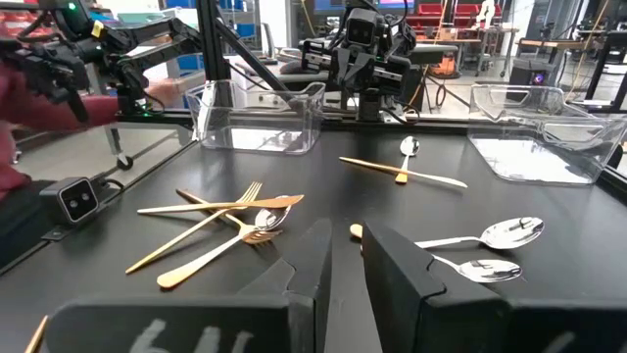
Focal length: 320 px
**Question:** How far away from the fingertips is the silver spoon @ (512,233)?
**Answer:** Approximately 31 cm.

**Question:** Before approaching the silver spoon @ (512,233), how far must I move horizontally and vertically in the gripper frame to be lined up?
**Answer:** 20 cm to the right, 12 cm down.

